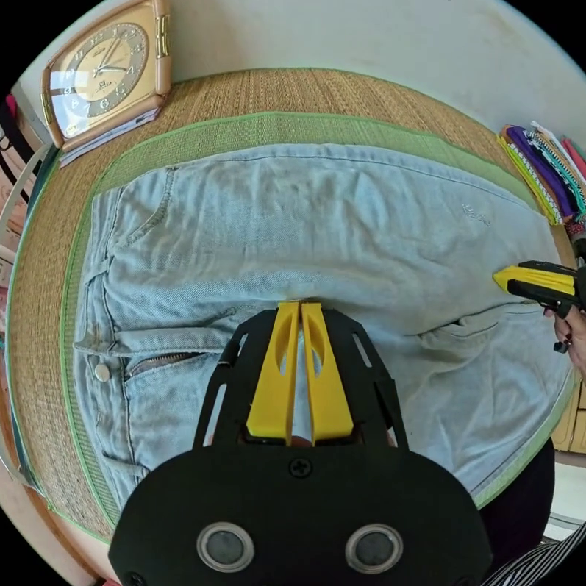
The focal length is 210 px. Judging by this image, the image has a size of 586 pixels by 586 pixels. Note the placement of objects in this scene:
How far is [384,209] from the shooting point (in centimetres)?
24.8

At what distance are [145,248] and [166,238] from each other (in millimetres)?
25

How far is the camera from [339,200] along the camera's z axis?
0.246 meters

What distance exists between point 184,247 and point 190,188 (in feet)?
0.276

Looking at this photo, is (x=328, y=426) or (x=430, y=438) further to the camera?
(x=430, y=438)

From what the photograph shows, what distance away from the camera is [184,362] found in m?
0.174

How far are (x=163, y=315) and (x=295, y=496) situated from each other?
187 mm

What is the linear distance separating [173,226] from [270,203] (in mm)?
116

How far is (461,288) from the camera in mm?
212

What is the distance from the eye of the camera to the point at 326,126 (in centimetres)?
29.3

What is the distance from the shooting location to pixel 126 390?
16.7cm

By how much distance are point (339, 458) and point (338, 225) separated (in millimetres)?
232

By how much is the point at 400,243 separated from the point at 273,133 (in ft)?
0.852

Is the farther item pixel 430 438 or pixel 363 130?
pixel 363 130

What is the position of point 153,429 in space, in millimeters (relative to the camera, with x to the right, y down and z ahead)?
(-152, 139, 159)

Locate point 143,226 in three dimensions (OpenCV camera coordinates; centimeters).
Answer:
(-17.5, -8.0, 20.0)

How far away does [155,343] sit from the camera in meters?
0.171

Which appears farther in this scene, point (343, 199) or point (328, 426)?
point (343, 199)

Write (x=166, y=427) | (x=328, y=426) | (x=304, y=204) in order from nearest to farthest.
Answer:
(x=328, y=426) → (x=166, y=427) → (x=304, y=204)

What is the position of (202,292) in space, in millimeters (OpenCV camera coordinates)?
(-79, -2, 172)

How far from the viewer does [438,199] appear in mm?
265

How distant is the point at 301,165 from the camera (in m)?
0.255

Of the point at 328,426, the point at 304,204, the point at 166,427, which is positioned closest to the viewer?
the point at 328,426
